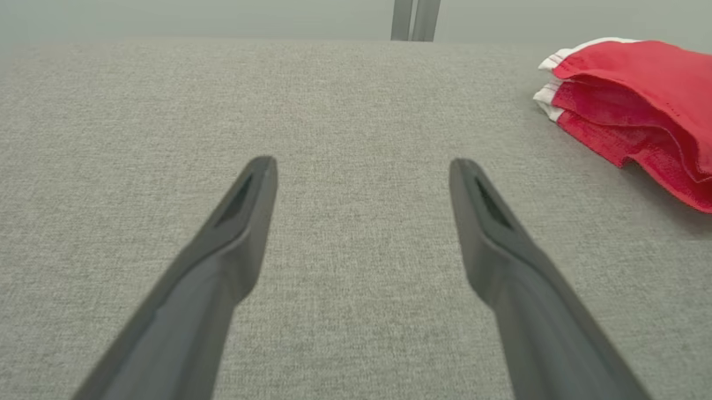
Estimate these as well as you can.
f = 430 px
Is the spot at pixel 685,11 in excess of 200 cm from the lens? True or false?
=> False
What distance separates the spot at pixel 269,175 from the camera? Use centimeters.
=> 9.5 cm
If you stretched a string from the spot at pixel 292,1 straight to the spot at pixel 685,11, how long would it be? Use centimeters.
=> 71.3 cm
